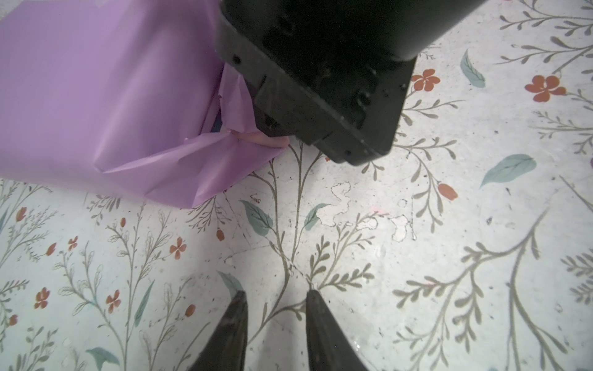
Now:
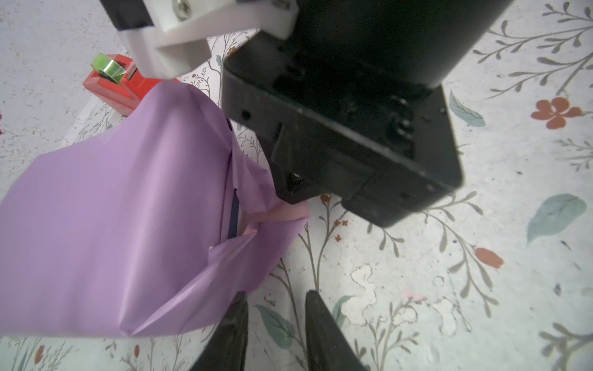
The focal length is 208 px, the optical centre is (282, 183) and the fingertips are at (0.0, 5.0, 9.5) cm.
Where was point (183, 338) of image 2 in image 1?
[169, 217]
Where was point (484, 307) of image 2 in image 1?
[431, 225]
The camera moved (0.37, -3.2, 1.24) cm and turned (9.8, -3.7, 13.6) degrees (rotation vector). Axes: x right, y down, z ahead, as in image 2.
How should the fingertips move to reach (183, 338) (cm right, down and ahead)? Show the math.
Same point in image 1: (169, 217)
Lens distortion: small, but non-square pixels can throw off triangulation
Depth ≈ 14.9 cm
Right of the camera ≈ -7.1 cm
Down from the camera ≈ 10.4 cm
Offset = (right, down, depth) − fingertips = (-7.1, 10.4, 14.9) − (0.0, 5.0, 9.5) = (-7.1, 5.4, 5.4) cm
Would closing now pinch that exact spot? no
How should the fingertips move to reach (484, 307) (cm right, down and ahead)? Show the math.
Same point in image 1: (431, 225)
Lens distortion: small
With the camera's turn undone = (431, 225) rotated by (-9.8, 3.7, -13.6) degrees = (469, 224)
Shift in y = 224 − 307 = -83 px
Pixels from centre = 224 − 183 = 41 px
Depth = (focal length × move down − pixels from centre × move ahead) ÷ shift = (208 × (-3.2) − 41 × 1.24) ÷ (-83) = (-665.6 − 50.84) ÷ (-83) = -716.44 ÷ (-83) = 8.6 cm
Right of the camera ≈ 8.4 cm
Down from the camera ≈ 4.8 cm
Offset = (right, down, depth) − fingertips = (8.4, 4.8, 8.6) − (0.0, 5.0, 9.5) = (8.4, -0.2, -0.9) cm
Would closing now pinch that exact spot? no
